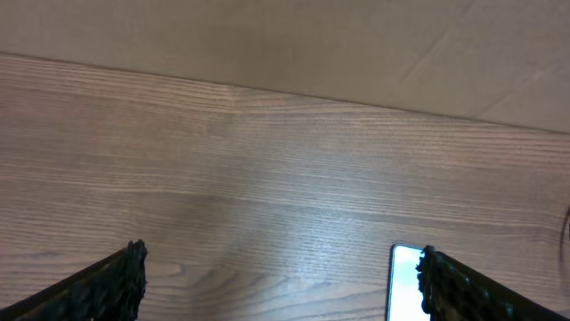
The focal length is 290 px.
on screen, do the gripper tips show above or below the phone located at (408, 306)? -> above
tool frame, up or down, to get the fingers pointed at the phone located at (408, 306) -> down
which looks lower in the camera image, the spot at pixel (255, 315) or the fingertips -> the spot at pixel (255, 315)
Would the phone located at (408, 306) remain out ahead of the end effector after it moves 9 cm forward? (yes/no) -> yes
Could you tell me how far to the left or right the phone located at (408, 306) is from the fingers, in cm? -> right 15.3
